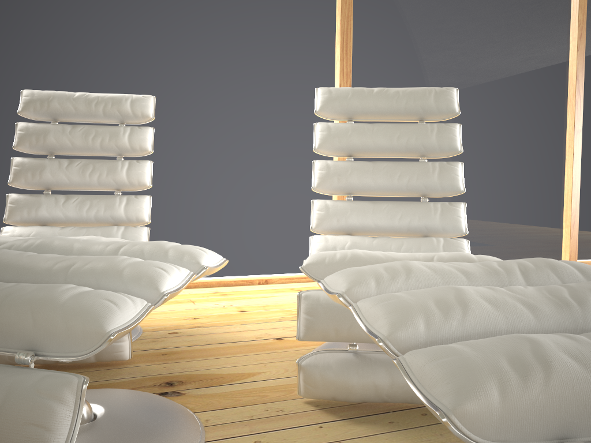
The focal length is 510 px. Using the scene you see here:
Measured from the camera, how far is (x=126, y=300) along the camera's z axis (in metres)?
0.82

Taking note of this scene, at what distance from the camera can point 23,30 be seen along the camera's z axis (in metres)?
2.48

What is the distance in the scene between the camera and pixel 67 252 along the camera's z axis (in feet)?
3.79

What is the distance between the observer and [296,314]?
227 cm

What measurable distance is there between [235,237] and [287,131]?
68 cm

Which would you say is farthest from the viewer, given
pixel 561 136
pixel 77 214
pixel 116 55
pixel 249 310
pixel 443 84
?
pixel 561 136

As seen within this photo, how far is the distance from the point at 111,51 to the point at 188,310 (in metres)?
1.38

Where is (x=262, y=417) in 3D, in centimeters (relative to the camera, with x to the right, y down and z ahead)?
(-8, 52, 125)

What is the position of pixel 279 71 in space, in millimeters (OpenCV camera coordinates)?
(-94, -775, 2935)

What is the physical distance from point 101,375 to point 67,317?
2.73ft

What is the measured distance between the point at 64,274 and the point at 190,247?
0.26 m

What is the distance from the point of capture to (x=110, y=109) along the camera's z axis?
2232mm

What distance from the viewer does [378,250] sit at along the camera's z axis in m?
1.77

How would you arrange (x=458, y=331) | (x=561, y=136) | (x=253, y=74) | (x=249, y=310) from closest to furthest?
(x=458, y=331), (x=249, y=310), (x=253, y=74), (x=561, y=136)

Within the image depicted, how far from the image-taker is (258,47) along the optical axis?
2886 mm

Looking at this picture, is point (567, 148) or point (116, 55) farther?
point (567, 148)

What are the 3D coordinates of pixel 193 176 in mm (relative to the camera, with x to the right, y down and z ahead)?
(-556, -160, 2791)

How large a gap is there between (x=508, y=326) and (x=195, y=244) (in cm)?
227

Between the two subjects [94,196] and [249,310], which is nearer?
[94,196]

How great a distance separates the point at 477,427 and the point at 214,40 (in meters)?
2.63

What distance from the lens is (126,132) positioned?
7.21ft

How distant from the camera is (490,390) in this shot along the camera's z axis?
52cm

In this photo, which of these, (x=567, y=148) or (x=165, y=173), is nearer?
(x=165, y=173)
